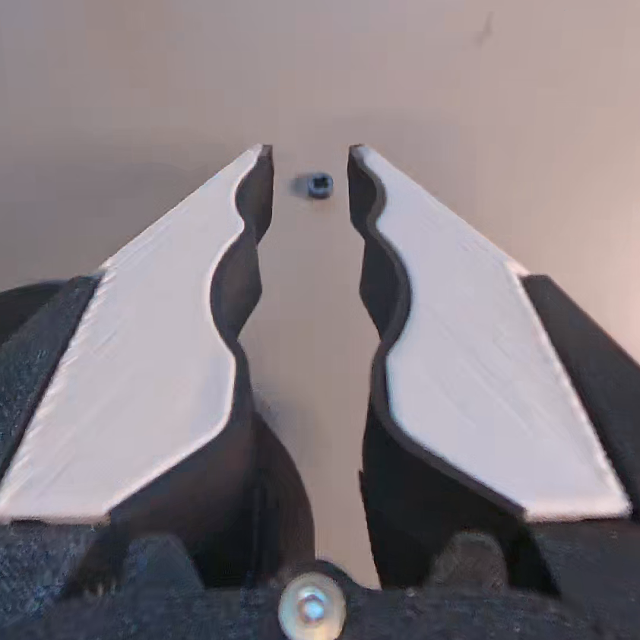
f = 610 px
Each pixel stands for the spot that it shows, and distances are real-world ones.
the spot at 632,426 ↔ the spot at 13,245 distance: 17 cm
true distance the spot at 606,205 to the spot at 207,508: 15 cm
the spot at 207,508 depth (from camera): 8 cm
